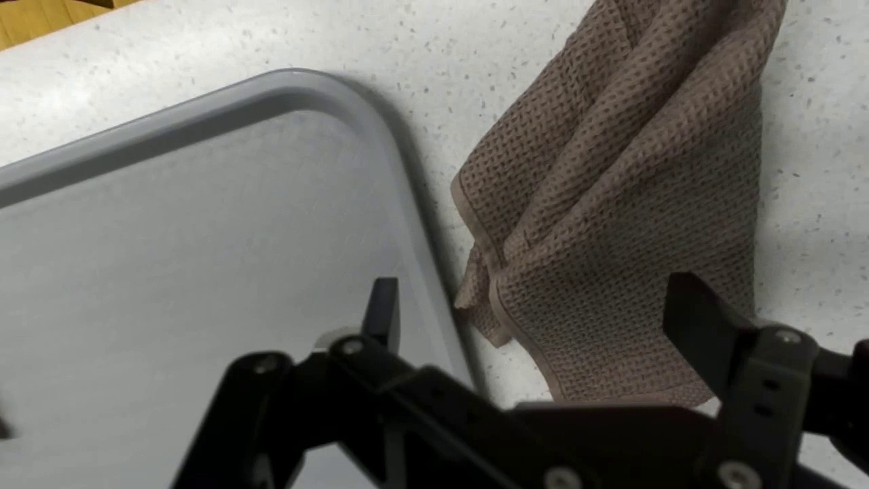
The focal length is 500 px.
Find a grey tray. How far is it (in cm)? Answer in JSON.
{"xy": [185, 262], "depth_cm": 30.4}
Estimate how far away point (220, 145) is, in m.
0.281
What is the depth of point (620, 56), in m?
0.226
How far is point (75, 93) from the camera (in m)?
0.285
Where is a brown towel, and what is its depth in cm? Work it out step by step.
Position in the image: (605, 184)
Opposite edges: (456, 177), (756, 209)
Span in pixels = sqrt((756 - 456)^2 + (209 - 177)^2) = 302 px
Actual span: about 14.3 cm
Depth = focal length * actual span / span in pixels = 500 * 14.3 / 302 = 23.7 cm
